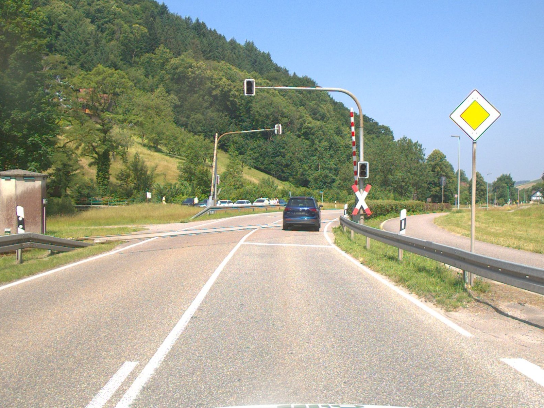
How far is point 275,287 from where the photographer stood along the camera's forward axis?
9.55 meters

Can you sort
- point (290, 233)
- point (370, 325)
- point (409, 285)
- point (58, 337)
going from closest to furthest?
point (58, 337)
point (370, 325)
point (409, 285)
point (290, 233)

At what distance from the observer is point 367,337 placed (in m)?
6.30

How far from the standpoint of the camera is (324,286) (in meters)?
9.97

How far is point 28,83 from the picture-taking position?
43.7 metres

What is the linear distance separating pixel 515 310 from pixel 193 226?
21.8 meters

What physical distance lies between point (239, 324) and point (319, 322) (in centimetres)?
103

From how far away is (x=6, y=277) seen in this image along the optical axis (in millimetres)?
9794

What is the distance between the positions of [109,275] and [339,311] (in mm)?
5107

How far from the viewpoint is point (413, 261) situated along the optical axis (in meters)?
11.7

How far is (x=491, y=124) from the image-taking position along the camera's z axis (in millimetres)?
8781

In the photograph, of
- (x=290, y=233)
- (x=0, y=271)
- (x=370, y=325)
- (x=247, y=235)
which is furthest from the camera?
(x=290, y=233)

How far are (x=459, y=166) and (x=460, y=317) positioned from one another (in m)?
38.1

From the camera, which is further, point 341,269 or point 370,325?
point 341,269

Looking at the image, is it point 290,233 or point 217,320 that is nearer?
point 217,320

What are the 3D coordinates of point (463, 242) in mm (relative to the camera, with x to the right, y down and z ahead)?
(6108, 1173, 17286)

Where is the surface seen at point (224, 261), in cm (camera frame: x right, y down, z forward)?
(-113, 133, 1332)

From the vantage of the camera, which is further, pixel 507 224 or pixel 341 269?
pixel 507 224

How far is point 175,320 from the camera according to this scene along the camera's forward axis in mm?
7046

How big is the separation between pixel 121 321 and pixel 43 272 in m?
4.84

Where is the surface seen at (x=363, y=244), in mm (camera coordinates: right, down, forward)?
(3002, 1257, 17826)

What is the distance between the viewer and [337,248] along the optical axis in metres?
18.4

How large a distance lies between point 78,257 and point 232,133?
88.3 feet
